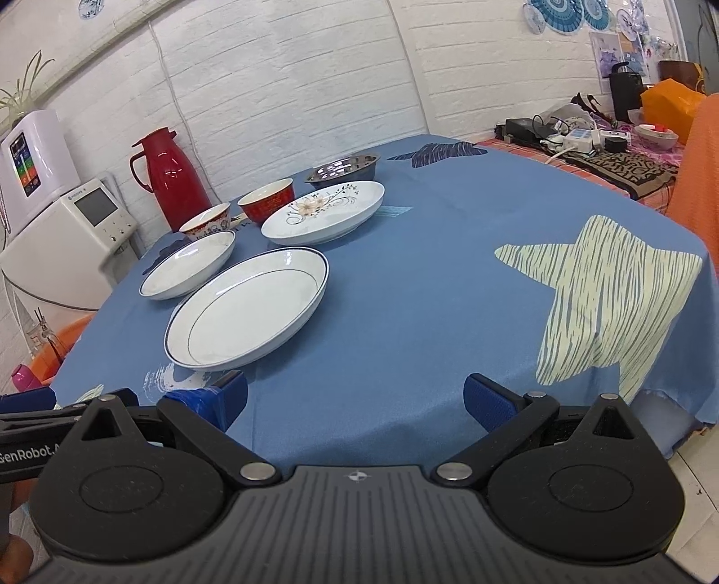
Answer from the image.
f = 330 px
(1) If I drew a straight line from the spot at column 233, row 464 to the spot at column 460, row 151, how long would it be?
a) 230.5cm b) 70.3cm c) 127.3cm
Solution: b) 70.3cm
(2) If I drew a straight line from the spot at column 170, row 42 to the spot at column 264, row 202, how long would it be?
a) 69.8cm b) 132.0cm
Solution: a) 69.8cm
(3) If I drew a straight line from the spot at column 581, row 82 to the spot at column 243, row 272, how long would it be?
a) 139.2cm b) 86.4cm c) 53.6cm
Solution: a) 139.2cm
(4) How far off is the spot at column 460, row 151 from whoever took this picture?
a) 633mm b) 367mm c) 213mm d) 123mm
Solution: a) 633mm
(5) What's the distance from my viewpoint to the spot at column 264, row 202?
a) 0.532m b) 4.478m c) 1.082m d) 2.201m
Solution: a) 0.532m
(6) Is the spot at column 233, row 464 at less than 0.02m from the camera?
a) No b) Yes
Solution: a) No
